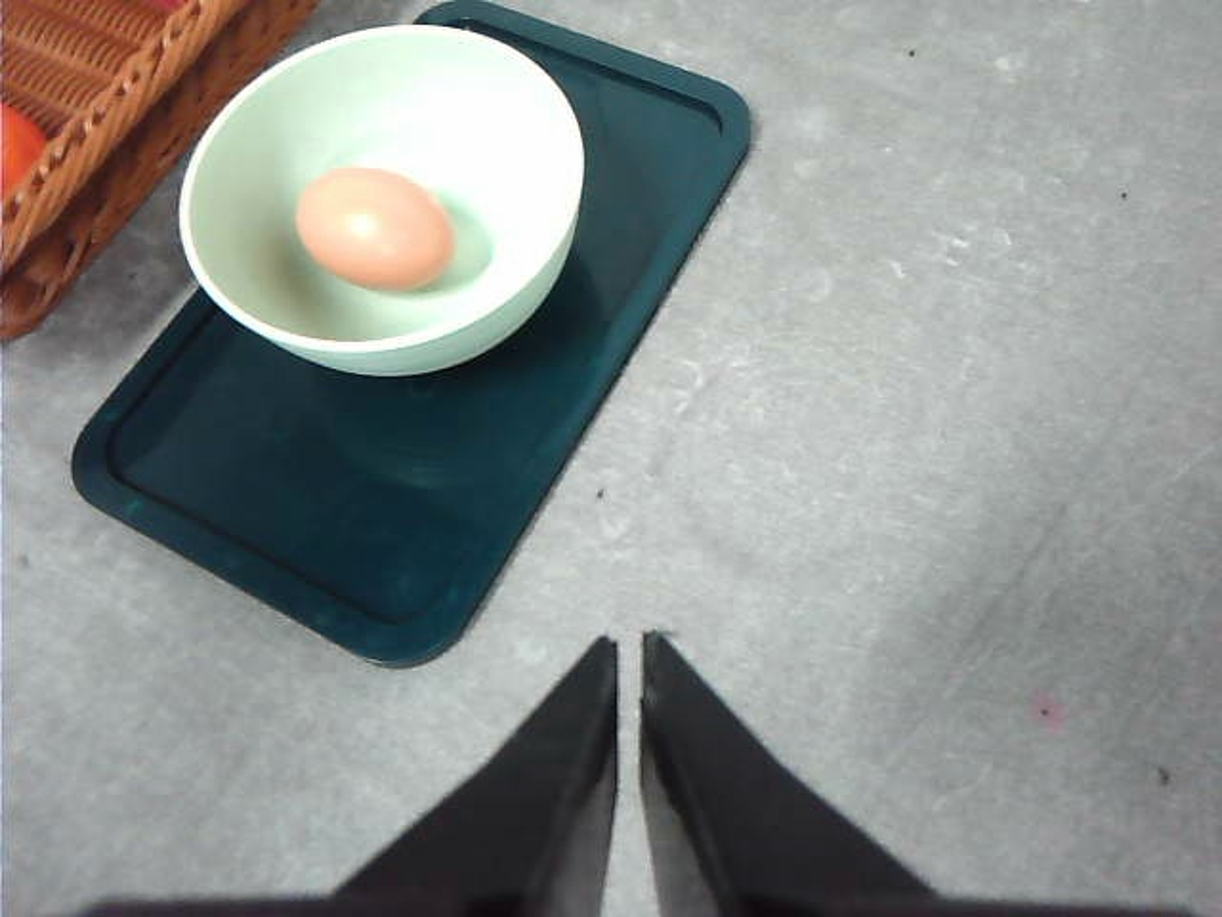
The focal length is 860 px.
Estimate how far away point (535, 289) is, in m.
0.28
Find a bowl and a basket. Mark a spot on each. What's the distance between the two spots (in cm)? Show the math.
Bowl: pixel (443, 106), depth ~ 32.6 cm
Basket: pixel (121, 81), depth ~ 29.7 cm
Gap in the image plane ~ 10.5 cm
Depth gap = 32.6 - 29.7 = 2.9 cm
Total distance = sqrt(gap in the image plane**2 + depth gap**2) = sqrt(10.5**2 + 2.9**2) = 10.9 cm
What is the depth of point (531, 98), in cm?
30.4
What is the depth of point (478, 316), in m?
0.27
